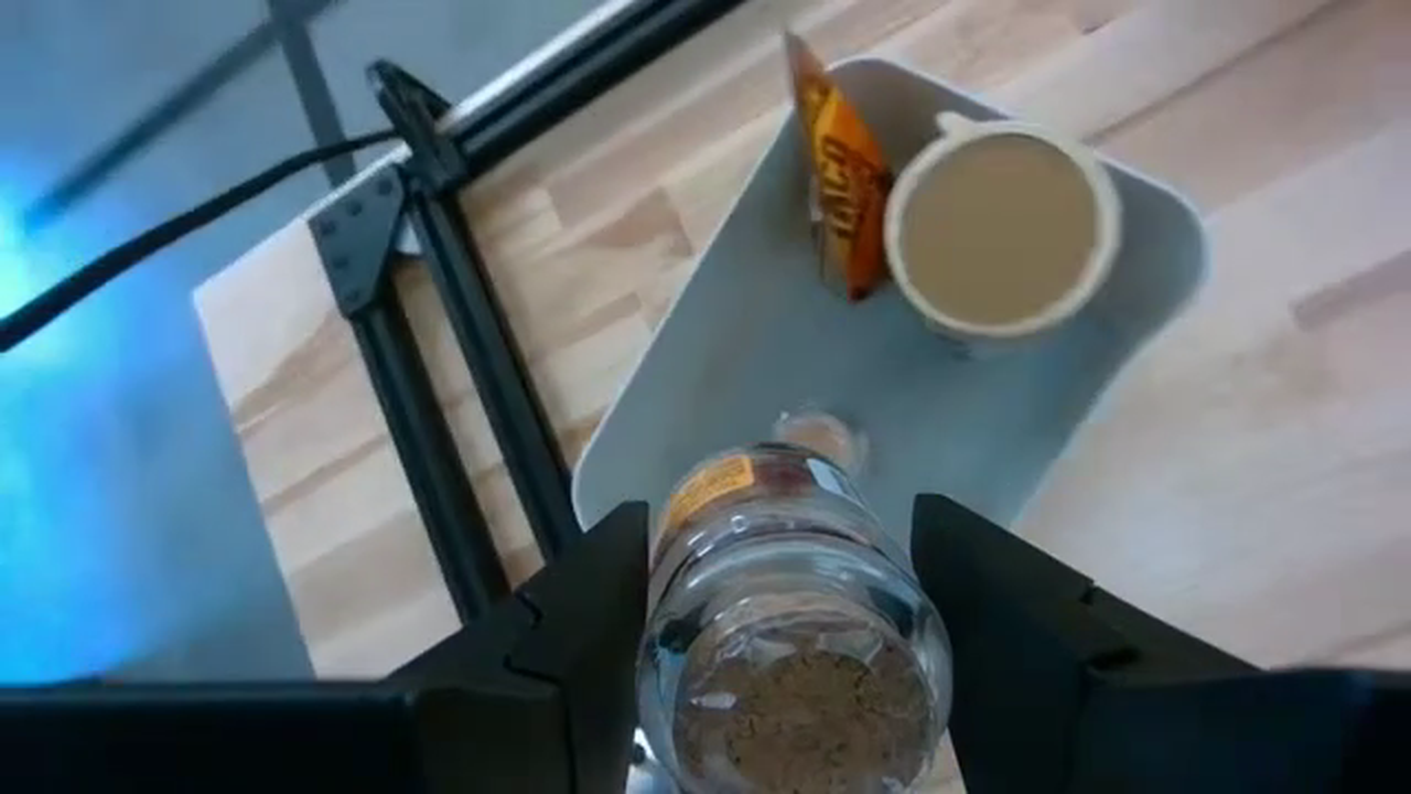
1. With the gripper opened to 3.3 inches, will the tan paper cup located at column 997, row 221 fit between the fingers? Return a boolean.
true
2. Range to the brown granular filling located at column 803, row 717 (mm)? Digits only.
79
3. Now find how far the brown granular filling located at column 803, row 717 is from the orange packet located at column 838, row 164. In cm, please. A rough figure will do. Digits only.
18
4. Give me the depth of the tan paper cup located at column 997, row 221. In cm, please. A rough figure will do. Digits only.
19
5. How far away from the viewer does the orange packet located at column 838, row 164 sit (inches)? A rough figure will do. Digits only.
9
